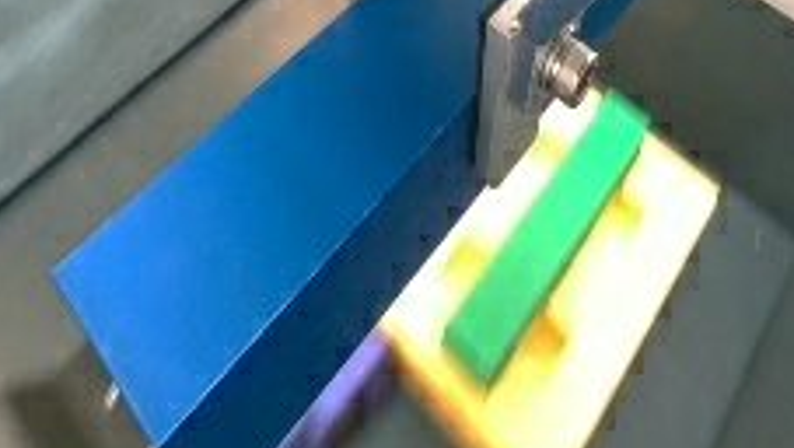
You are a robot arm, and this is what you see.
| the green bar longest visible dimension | 204 mm. |
